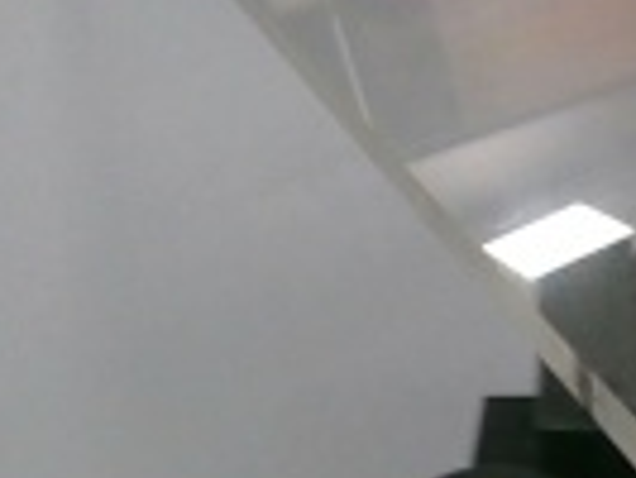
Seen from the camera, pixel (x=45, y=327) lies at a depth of 16.3 cm.
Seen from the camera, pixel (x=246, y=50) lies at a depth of 19.9 cm.
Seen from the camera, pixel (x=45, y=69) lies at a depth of 20.4 cm.
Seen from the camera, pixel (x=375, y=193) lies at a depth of 17.0 cm.
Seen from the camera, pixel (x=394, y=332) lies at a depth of 15.1 cm.
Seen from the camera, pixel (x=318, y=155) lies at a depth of 17.8 cm.
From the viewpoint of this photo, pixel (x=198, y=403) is 14.9 cm away.
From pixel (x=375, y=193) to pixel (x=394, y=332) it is 2.8 cm.
